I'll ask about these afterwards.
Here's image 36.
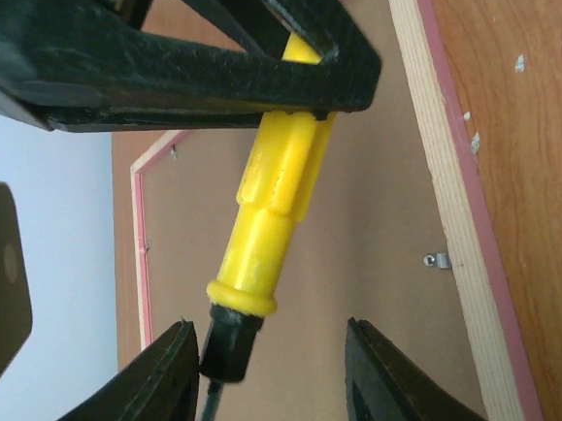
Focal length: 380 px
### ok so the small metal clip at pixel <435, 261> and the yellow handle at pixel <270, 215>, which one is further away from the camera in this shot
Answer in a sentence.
Measured from the camera, the farther of the small metal clip at pixel <435, 261> and the yellow handle at pixel <270, 215> is the small metal clip.

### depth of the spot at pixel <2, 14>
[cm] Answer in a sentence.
The camera is separated from the spot at pixel <2, 14> by 5.0 cm.

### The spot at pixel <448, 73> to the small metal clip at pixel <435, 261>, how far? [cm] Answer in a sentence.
The Euclidean distance from the spot at pixel <448, 73> to the small metal clip at pixel <435, 261> measures 10.3 cm.

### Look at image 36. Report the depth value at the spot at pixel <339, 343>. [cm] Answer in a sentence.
The picture puts the spot at pixel <339, 343> at a depth of 26.1 cm.

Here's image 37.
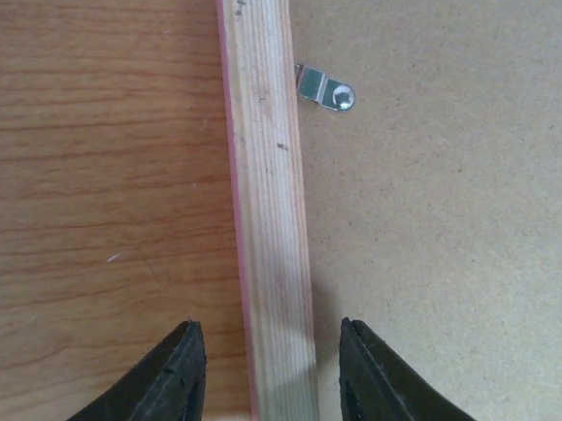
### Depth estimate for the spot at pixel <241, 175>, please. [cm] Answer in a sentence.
The estimated depth of the spot at pixel <241, 175> from the camera is 9.0 cm.

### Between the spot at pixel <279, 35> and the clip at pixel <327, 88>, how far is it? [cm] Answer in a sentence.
The straight-line distance between the clip at pixel <327, 88> and the spot at pixel <279, 35> is 1.9 cm.

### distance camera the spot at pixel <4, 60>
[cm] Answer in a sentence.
The range from the camera to the spot at pixel <4, 60> is 9.2 cm.

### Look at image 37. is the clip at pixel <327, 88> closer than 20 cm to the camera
yes

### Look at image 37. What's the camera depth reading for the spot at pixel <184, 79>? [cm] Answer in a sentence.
From the lens, the spot at pixel <184, 79> is about 10.1 cm away.

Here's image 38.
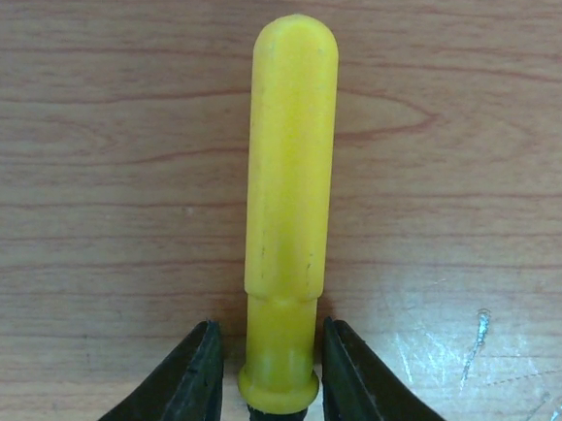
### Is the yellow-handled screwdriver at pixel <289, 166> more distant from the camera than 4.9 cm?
yes

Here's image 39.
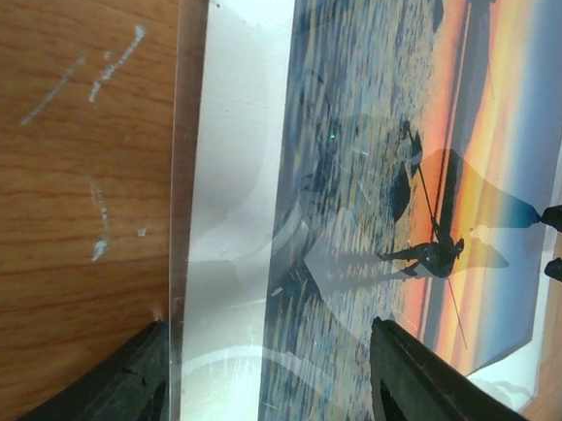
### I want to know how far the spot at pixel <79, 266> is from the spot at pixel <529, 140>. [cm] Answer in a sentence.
From the spot at pixel <79, 266> to the spot at pixel <529, 140> it is 25.3 cm.

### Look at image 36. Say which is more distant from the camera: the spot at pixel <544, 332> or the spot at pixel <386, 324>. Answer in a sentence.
Checking the spot at pixel <544, 332> against the spot at pixel <386, 324>, the farther from the camera turns out to be the spot at pixel <386, 324>.

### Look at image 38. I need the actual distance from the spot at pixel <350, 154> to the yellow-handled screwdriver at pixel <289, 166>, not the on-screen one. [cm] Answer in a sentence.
A string stretched from the spot at pixel <350, 154> to the yellow-handled screwdriver at pixel <289, 166> would measure 2.1 cm.

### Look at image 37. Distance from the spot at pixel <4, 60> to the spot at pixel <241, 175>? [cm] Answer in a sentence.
The spot at pixel <4, 60> lies at a distance from the spot at pixel <241, 175> of about 6.7 cm.

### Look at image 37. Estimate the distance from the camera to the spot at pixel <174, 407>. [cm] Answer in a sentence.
The depth of the spot at pixel <174, 407> is 6.9 cm.

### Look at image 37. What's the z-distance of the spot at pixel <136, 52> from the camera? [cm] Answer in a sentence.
The camera sees the spot at pixel <136, 52> at a depth of 9.8 cm.

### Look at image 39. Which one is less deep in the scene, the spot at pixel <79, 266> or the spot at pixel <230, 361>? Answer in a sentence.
Between the spot at pixel <79, 266> and the spot at pixel <230, 361>, the lens is nearest to the spot at pixel <79, 266>.

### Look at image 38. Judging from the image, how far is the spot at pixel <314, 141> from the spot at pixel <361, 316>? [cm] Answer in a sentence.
The direct distance between the spot at pixel <314, 141> and the spot at pixel <361, 316> works out to 4.8 cm.

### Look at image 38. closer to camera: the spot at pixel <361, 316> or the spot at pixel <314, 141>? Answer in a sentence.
Of the spot at pixel <361, 316> and the spot at pixel <314, 141>, the camera is closer to the spot at pixel <314, 141>.

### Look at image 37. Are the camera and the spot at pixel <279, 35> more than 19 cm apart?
no

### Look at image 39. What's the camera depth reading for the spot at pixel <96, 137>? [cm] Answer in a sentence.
The range from the camera to the spot at pixel <96, 137> is 7.9 cm.

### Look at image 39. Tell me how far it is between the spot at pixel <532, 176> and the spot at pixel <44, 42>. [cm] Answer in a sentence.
Measured point to point, the spot at pixel <532, 176> and the spot at pixel <44, 42> are 27.1 cm apart.

